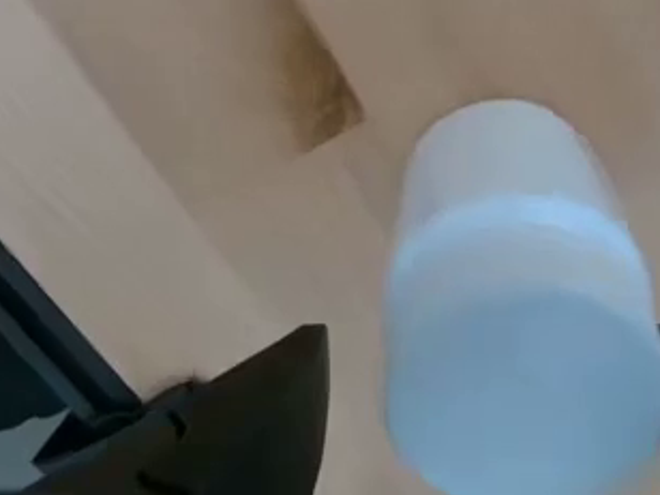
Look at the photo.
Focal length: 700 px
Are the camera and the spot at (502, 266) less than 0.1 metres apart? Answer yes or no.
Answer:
Yes.
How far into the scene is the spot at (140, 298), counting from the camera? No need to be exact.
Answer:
0.17 metres.
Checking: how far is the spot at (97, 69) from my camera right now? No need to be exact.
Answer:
0.14 metres.
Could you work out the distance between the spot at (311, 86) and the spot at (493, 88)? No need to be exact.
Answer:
0.04 metres.
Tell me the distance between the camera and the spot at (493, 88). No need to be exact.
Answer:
0.13 metres.
